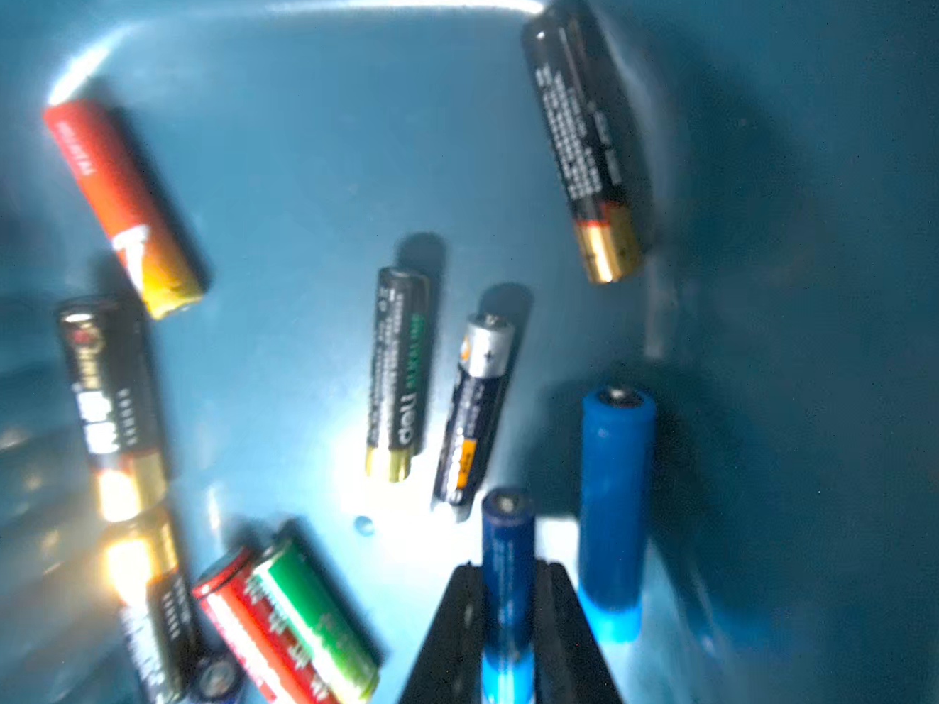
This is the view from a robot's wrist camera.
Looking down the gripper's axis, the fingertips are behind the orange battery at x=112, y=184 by 32 mm.
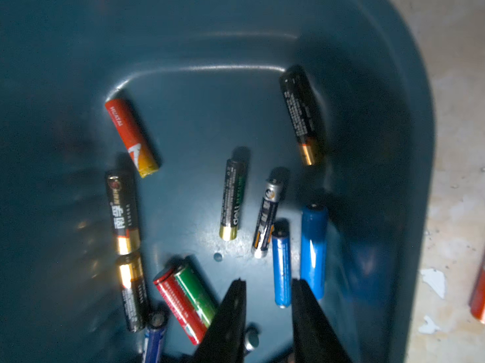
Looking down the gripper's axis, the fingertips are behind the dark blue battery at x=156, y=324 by 24 mm.
